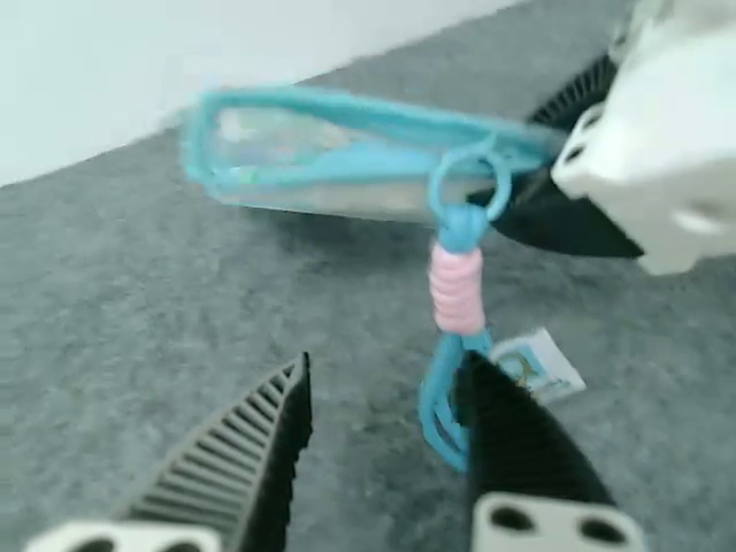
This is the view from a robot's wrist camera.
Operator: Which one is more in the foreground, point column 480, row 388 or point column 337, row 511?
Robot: Should be point column 480, row 388.
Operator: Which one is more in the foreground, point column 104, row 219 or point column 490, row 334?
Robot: Should be point column 490, row 334.
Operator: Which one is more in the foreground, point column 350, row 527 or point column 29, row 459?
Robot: Should be point column 350, row 527.
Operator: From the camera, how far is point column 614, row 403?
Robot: Approximately 8.9 inches.
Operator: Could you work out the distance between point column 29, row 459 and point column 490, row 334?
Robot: It comes to 9.1 inches.
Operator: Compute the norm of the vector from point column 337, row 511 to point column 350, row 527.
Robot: It comes to 0.3 inches.
